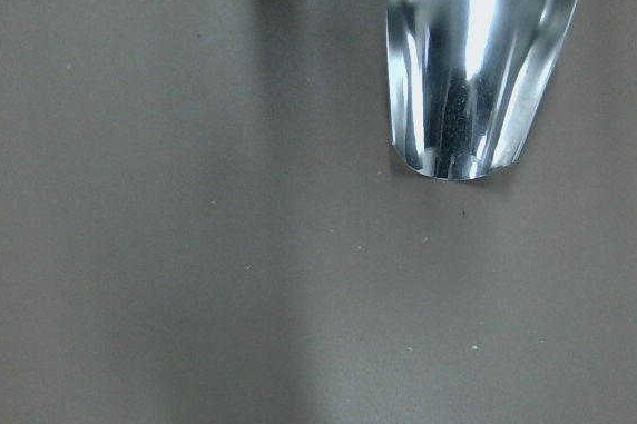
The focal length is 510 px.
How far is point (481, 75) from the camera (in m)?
0.277
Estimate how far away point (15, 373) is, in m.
0.311
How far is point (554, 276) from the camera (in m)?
0.305
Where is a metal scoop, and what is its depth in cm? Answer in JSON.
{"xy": [473, 43], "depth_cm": 27.5}
